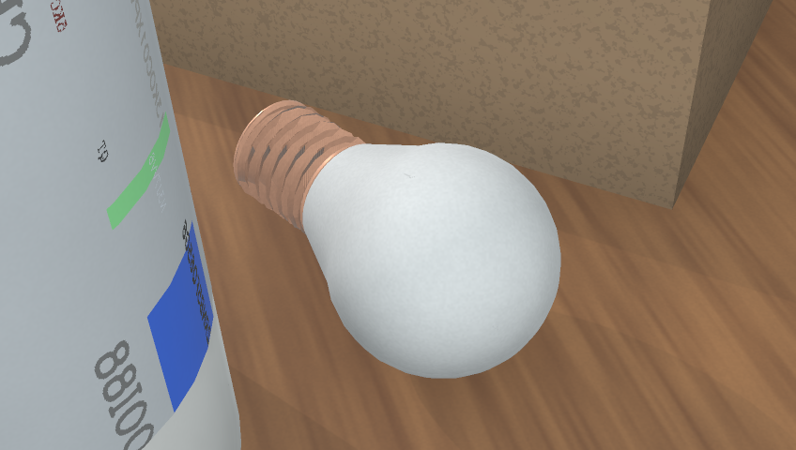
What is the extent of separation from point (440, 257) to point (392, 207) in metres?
0.014

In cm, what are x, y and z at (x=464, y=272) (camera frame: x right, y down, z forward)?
(1.3, 0.9, 21.0)

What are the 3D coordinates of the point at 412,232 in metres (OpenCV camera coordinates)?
(0.003, 0.002, 0.211)

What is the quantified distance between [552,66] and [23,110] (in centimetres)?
16.0

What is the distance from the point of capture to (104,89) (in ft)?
0.482

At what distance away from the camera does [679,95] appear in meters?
0.257

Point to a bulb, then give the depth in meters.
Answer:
(410,239), 0.211 meters

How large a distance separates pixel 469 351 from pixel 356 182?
4.2 cm

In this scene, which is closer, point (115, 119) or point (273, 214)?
point (115, 119)

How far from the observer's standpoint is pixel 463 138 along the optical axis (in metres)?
0.298

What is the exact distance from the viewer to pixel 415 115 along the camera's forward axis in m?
0.301

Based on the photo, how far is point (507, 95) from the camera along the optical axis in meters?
0.281

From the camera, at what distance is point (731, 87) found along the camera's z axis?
31.7cm

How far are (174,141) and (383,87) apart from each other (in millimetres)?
130

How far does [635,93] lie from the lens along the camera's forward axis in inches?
10.35

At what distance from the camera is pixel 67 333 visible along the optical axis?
157mm

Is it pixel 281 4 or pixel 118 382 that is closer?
pixel 118 382

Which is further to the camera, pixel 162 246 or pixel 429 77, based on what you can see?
pixel 429 77
